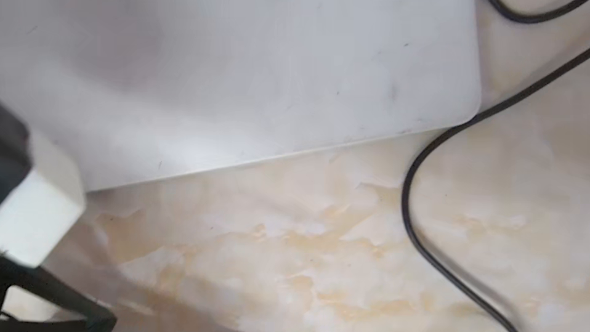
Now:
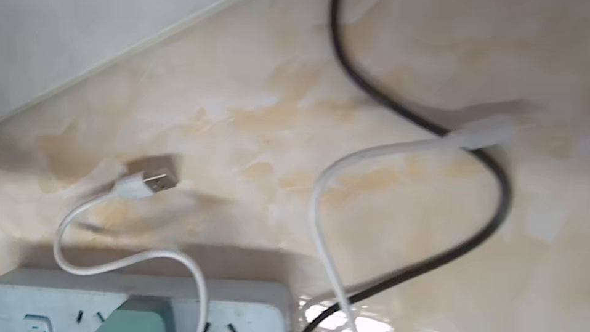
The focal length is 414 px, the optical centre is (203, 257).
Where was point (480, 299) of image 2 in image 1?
out of view
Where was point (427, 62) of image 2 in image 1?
[444, 229]
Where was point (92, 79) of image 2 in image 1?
[167, 179]
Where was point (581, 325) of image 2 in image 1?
out of view
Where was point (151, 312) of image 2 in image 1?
out of view
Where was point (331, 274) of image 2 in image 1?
out of view
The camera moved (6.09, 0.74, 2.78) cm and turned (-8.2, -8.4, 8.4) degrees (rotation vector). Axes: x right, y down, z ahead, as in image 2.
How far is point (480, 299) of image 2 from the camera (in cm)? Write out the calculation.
Match in image 1: out of view, so can't triangulate
Estimated depth ≈ 17.7 cm
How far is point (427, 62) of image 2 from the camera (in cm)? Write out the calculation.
Match in image 1: (444, 229)
Lens distortion: small, but non-square pixels can throw off triangulation
Estimated depth ≈ 15.8 cm
